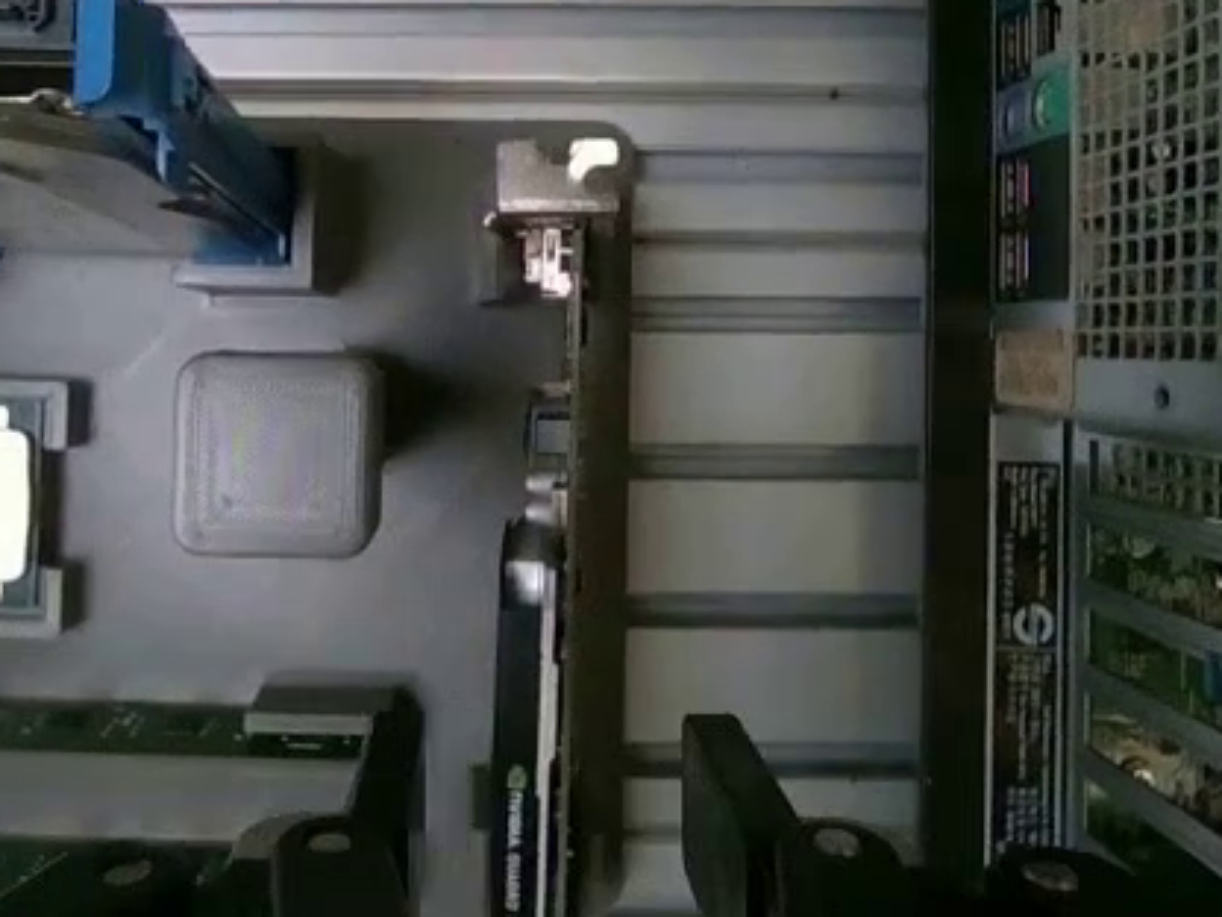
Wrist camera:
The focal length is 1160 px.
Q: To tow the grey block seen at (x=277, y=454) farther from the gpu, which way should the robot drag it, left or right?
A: left
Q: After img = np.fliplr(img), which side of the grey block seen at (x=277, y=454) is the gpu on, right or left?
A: left
